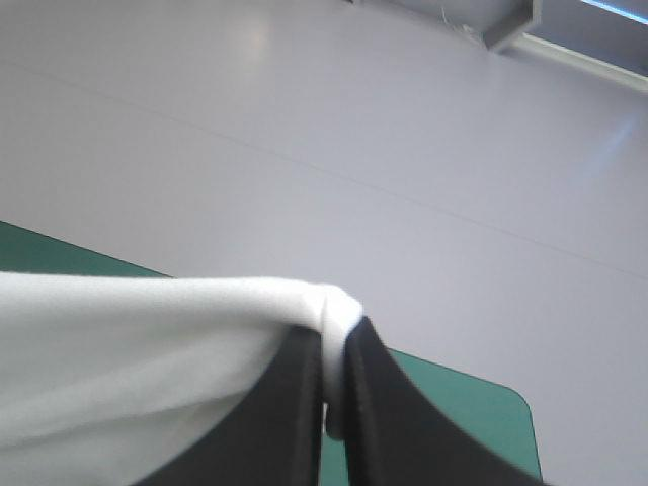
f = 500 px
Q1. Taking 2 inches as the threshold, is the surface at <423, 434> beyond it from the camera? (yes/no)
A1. Yes.

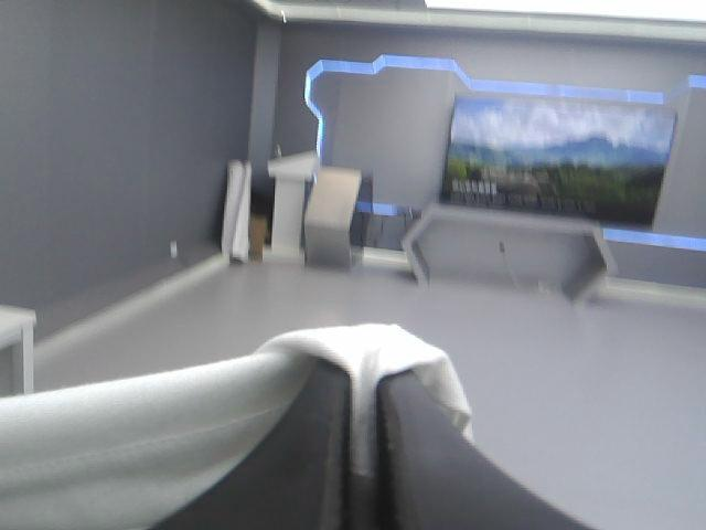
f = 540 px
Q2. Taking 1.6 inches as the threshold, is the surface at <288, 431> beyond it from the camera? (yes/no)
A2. Yes.

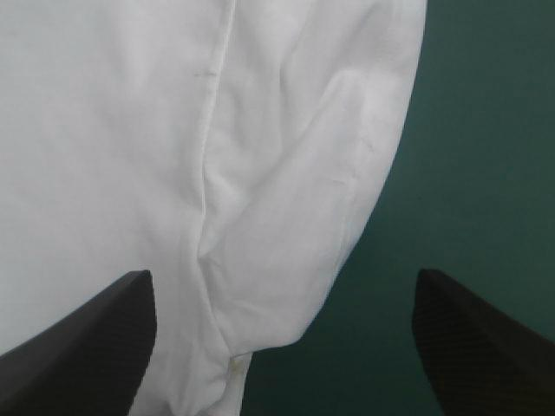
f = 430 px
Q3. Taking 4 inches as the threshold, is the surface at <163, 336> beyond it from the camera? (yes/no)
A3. Yes.

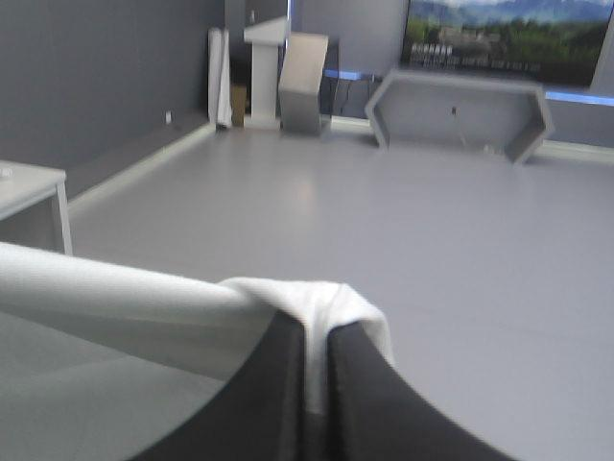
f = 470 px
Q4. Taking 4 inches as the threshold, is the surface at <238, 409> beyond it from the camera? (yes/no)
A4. No.

